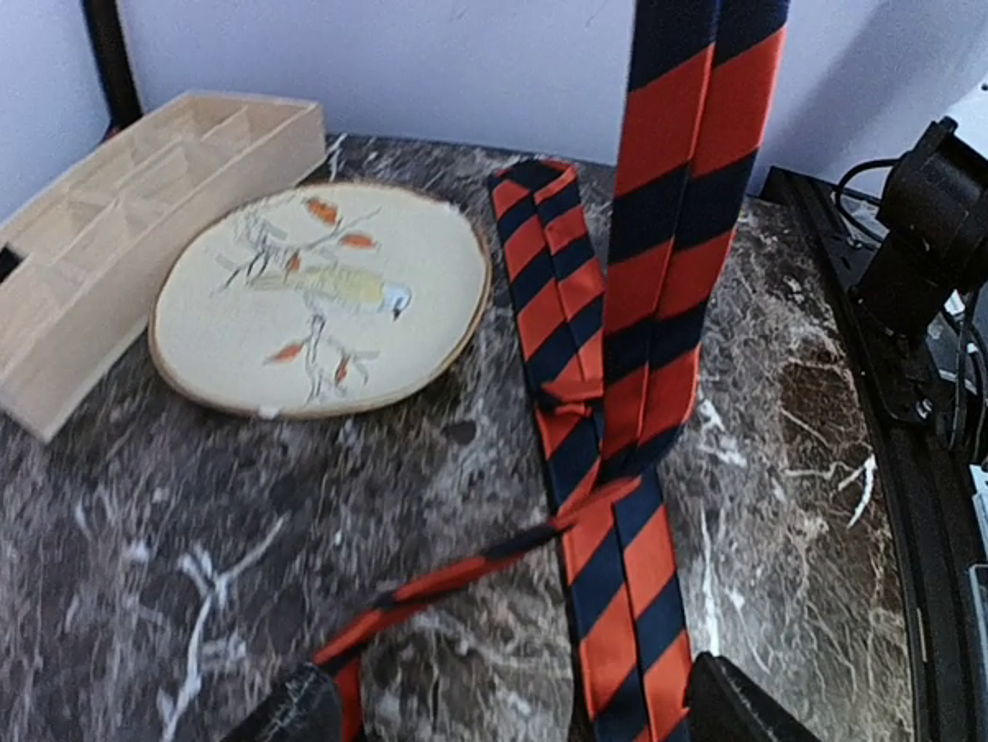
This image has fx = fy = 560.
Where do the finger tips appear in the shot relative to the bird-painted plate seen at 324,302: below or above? below
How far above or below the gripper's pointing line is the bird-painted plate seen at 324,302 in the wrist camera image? up by 0.4 inches
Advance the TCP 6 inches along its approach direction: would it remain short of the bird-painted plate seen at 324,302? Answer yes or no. yes
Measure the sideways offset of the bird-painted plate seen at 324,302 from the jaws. left by 4.1 inches
